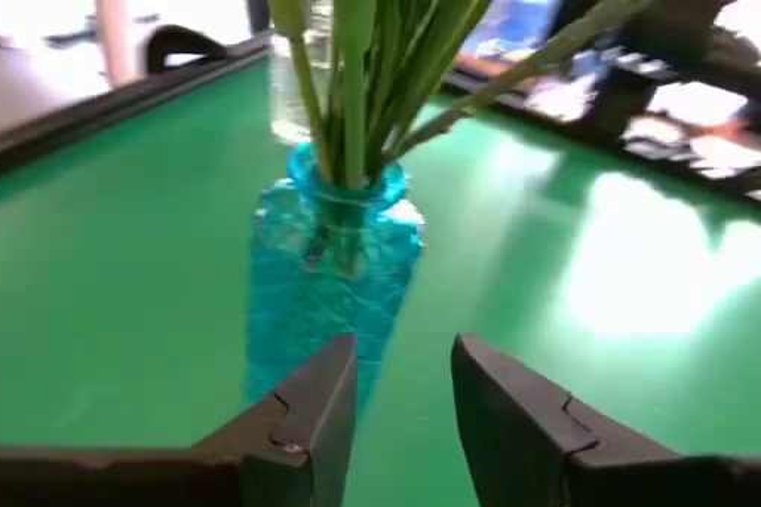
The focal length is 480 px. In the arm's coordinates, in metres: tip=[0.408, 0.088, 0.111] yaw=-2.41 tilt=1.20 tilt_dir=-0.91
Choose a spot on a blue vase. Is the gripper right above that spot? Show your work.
Blue vase: at (330, 274)
Spot straight below the gripper: below the image
Offset right in the image: about -0.017 m
Offset up in the image: about 0.042 m
Image right, in the arm's axes = (cos(yaw), sin(yaw)) = (cos(-2.41), sin(-2.41)) = (-0.744, -0.668)
Image up, in the arm's axes = (-sin(yaw), cos(yaw)) = (0.668, -0.744)
Move = offset right * image right + offset up * image up = -0.017 * (-0.744, -0.668) + 0.042 * (0.668, -0.744) = (0.041, -0.020) m
Goal = tip + move = (0.408, 0.088) + (0.041, -0.020) = (0.449, 0.068) m
Length of the move = sqrt(0.041^2 + (-0.020)^2) = 0.046 m
Lined up (within 0.02 m)? 0.046 >= 0.02, so no
